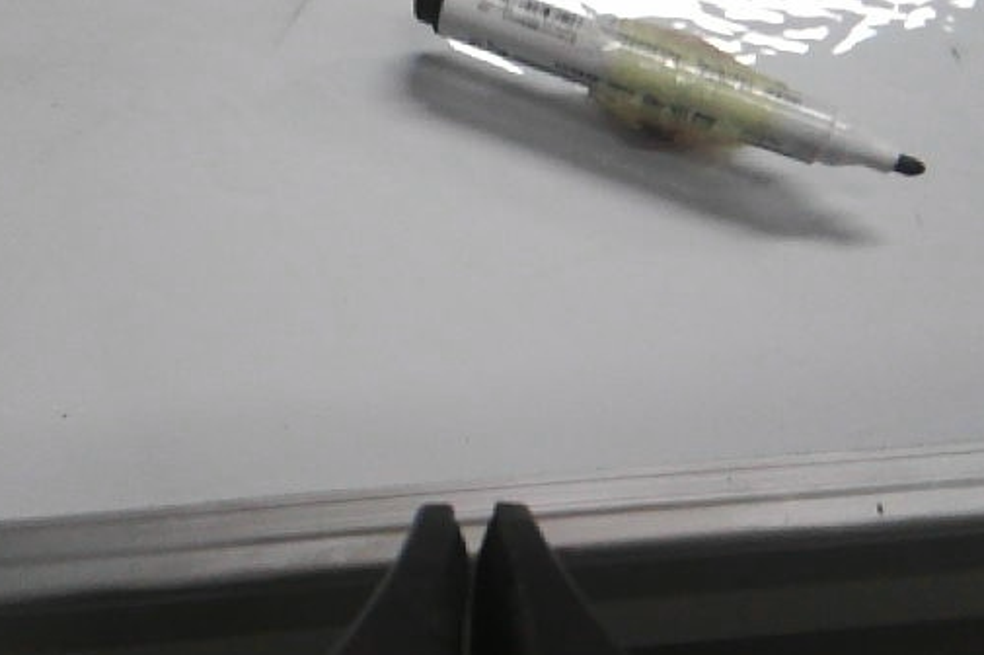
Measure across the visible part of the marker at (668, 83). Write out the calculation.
Physical size ≈ 2.5 cm
Edge pixels: (653, 130), (685, 34)
Apparent size = sqrt((685 - 653)^2 + (130 - 34)^2) = 101 px
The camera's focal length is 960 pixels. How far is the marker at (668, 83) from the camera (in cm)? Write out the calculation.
Depth = focal length * physical size / apparent size = 960 * 2.5 / 101 = 23.8 cm
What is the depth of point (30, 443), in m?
0.233
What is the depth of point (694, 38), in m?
0.252
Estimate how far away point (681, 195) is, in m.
0.253
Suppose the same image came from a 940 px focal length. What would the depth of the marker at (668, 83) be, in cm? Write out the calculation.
Depth = focal length * physical size / apparent size = 940 * 2.5 / 101 = 23.3 cm
